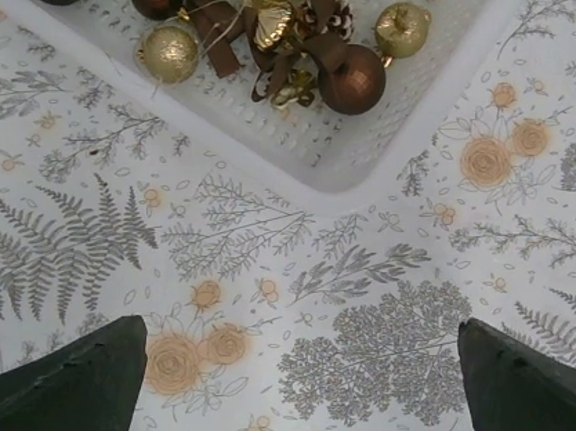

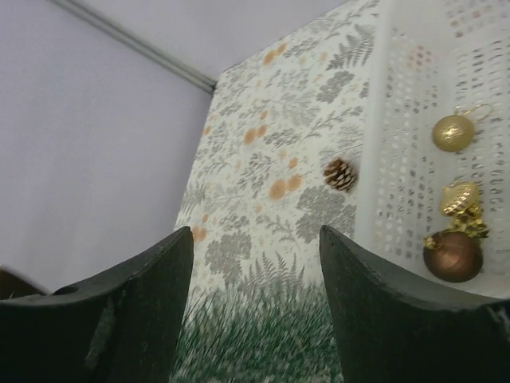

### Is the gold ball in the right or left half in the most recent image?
right

